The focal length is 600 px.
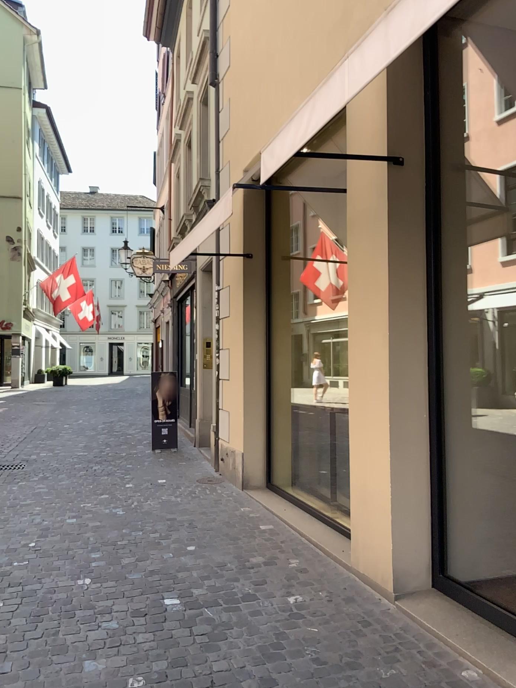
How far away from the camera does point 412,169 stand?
3.64 meters

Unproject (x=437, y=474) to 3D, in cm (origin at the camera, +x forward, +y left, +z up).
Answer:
(359, -107, -78)

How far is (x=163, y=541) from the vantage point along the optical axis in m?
4.63

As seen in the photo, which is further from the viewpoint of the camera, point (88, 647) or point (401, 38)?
point (88, 647)

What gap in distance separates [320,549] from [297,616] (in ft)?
3.35

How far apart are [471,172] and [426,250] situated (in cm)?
68

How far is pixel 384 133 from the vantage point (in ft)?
11.9

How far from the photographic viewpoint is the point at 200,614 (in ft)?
11.1

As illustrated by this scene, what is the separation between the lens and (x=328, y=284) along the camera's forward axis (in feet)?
13.7

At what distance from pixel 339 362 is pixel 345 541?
127 cm

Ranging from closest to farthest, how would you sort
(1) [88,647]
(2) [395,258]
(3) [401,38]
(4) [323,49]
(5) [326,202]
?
(3) [401,38] → (1) [88,647] → (2) [395,258] → (5) [326,202] → (4) [323,49]

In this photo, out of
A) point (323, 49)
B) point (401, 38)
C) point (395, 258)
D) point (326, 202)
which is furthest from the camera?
point (323, 49)

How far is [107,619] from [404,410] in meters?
2.05

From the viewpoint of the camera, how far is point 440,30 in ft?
11.8

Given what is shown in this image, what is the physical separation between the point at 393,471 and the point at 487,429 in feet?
2.34

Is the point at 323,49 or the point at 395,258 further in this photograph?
the point at 323,49

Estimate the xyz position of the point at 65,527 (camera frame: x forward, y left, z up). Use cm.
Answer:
(501, 160, -153)

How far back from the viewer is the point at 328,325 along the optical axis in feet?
13.9

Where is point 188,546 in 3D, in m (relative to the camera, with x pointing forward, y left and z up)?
(4.49, 0.52, -1.52)

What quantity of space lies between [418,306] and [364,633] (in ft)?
6.00

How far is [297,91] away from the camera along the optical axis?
4676 millimetres

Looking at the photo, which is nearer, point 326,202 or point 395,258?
point 395,258

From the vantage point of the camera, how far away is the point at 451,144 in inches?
147
